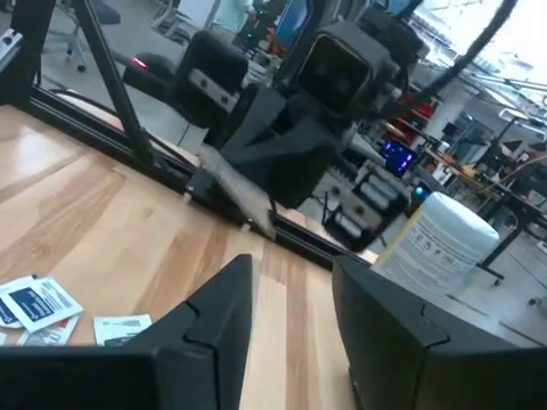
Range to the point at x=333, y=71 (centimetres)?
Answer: 24.6 centimetres
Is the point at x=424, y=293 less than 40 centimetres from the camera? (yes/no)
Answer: No
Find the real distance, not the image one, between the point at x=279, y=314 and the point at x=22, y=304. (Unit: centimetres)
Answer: 29.0 centimetres
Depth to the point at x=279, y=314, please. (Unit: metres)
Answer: 0.480 metres
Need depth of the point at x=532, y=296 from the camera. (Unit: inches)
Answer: 185.8 inches
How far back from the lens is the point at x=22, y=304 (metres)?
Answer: 0.300 metres
